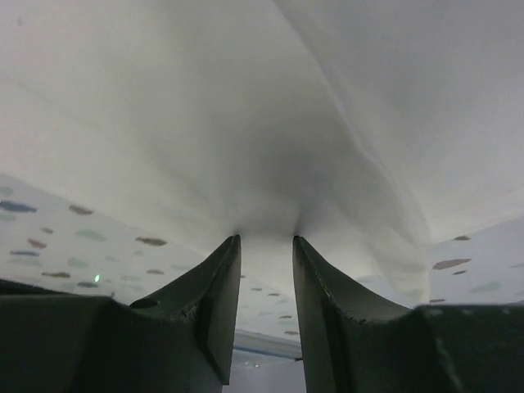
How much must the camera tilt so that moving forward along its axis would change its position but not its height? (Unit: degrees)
36
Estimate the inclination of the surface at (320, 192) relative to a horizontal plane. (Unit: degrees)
2
